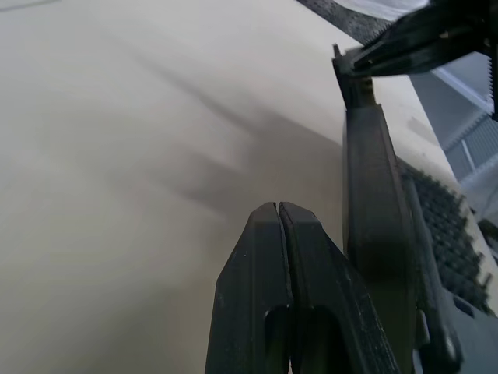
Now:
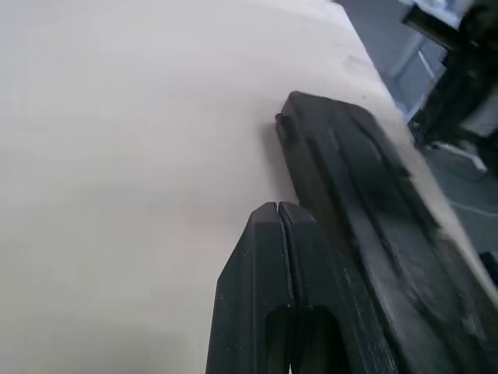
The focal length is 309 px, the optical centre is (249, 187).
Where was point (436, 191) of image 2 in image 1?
[488, 255]
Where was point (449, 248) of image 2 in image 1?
out of view
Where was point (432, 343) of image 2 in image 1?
out of view
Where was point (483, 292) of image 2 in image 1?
out of view
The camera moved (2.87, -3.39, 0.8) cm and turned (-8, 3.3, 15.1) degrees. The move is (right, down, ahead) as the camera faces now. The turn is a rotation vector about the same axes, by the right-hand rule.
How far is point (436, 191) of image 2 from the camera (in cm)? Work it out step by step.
Same point in image 1: (488, 255)
Lens distortion: small
With the camera's turn undone = (488, 255) rotated by (8, -3.3, -15.1) degrees = (463, 151)
Shift in y = 151 − 191 = -40 px
Pixels from centre = 151 − 187 = -36 px
Depth = (focal length × move down − pixels from centre × move ahead) ÷ shift = (309 × (-3.39) − (-36) × 0.8) ÷ (-40) = (-1047.51 − (-28.8)) ÷ (-40) = -1018.71 ÷ (-40) = 25.5 cm
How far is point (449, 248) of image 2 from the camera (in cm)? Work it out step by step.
Same point in image 1: out of view, so can't triangulate
Depth by eye ≈ 16.7 cm
